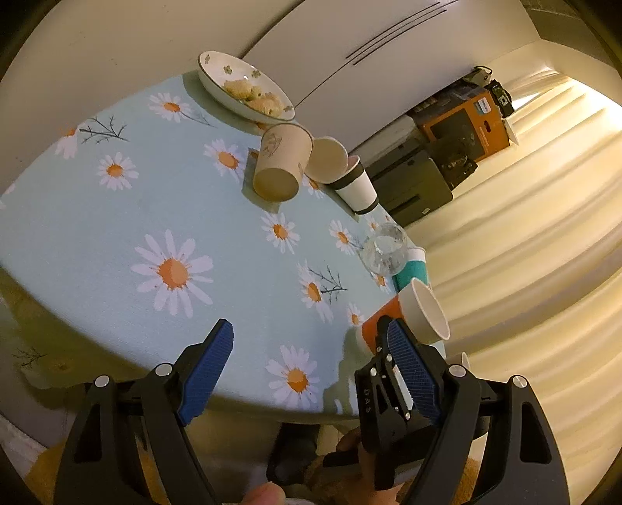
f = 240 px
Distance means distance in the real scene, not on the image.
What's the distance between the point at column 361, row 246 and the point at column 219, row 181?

Approximately 10 in.

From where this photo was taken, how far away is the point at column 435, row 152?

Approximately 43 in.

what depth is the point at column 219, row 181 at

Approximately 9 in.

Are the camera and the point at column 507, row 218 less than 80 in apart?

Yes.

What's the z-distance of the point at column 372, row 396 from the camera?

Approximately 7 in.

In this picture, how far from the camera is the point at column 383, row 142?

Approximately 55 in.

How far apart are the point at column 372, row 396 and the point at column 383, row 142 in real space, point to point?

Approximately 62 in.

